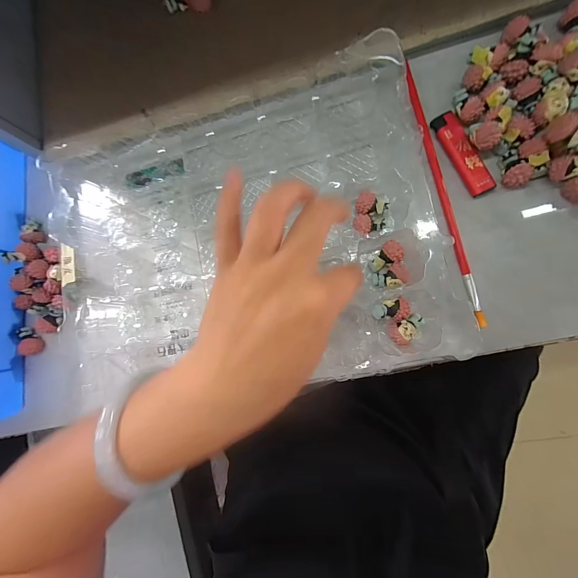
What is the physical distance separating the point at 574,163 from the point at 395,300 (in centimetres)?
16.8

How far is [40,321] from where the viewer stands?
0.29m

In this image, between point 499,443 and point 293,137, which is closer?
point 293,137

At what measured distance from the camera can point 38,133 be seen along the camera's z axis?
30.2cm

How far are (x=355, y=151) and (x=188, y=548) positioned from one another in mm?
618

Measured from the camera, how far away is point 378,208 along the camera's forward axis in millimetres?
243

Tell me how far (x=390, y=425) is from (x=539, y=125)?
1.131 feet

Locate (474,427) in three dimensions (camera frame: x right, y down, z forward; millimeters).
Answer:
(251, 187, 380)

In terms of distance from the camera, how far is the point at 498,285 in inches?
9.31

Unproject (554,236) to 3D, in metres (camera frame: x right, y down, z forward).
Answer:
(0.219, -0.043, 0.232)

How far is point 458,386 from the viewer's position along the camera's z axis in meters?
0.38

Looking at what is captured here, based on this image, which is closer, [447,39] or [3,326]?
[447,39]

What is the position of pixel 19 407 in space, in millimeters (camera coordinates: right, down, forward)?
(-286, 126, 297)

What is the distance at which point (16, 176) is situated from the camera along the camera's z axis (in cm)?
31.2

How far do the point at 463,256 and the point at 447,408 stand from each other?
0.24 metres

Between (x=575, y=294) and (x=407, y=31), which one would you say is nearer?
(x=575, y=294)

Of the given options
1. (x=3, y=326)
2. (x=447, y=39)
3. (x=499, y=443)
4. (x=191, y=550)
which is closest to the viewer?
(x=447, y=39)

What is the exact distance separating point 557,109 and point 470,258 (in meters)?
0.12

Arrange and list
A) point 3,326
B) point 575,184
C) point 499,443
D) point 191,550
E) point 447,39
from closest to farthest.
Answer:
point 575,184
point 447,39
point 3,326
point 499,443
point 191,550

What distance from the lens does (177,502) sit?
463 millimetres

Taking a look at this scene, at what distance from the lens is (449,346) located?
0.773 ft

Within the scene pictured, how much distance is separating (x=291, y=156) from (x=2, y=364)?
352 millimetres

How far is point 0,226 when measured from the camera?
289mm
